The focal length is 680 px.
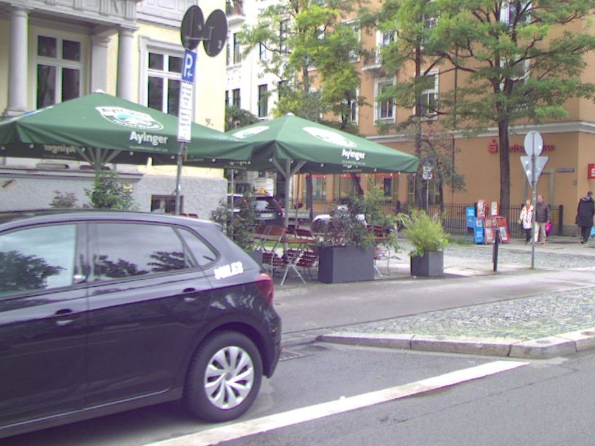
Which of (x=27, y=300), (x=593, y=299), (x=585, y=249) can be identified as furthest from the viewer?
(x=585, y=249)

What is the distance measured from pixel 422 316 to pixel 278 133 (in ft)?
12.9

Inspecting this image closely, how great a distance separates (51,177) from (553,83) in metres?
18.8

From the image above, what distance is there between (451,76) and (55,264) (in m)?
33.4

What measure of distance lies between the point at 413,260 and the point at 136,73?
319 inches

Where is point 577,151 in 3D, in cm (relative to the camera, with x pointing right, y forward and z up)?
(1229, 2976, 303)

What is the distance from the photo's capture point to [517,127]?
32.0 meters

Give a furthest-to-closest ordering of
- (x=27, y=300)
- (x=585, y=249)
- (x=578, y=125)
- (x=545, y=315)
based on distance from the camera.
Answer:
(x=578, y=125) > (x=585, y=249) > (x=545, y=315) > (x=27, y=300)

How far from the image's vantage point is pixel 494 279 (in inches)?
493

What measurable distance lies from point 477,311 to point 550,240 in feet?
61.3

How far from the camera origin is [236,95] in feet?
167

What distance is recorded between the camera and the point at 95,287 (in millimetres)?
4209

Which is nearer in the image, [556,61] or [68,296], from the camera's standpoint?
[68,296]

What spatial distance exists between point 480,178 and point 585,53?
797cm

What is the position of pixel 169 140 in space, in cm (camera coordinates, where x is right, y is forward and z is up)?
(-179, 957, 111)

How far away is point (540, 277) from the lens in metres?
13.0

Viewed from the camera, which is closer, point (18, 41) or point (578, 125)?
point (18, 41)

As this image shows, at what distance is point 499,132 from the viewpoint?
32.8 m

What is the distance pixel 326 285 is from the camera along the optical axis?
34.9ft

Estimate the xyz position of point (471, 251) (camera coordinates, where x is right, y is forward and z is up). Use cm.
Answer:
(524, 2046, -81)

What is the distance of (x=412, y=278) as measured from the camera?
12256 mm

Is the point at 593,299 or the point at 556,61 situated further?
the point at 556,61

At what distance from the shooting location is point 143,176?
1678 cm
